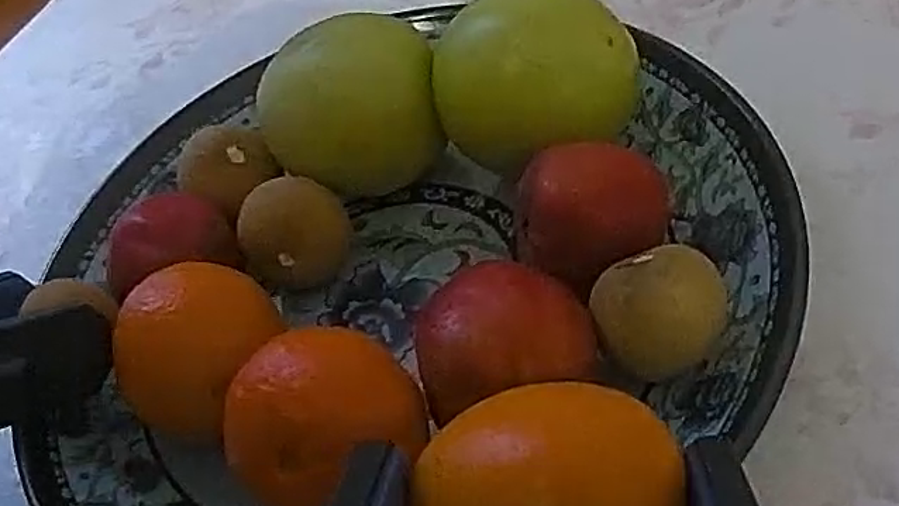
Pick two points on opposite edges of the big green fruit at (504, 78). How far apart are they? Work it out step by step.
True size: about 4.3 cm
Endpoints: (436, 99), (631, 40)
Size in pixels = sqrt((631 - 436)^2 + (99 - 40)^2) = 204 px
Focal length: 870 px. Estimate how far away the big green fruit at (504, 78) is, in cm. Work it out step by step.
Depth = focal length * true size / size in pixels = 870 * 4.3 / 204 = 18.3 cm
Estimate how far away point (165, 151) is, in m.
0.217
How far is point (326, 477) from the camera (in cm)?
13.2
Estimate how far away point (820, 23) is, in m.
0.237
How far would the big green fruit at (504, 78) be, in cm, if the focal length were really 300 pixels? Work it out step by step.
Depth = focal length * true size / size in pixels = 300 * 4.3 / 204 = 6.3 cm
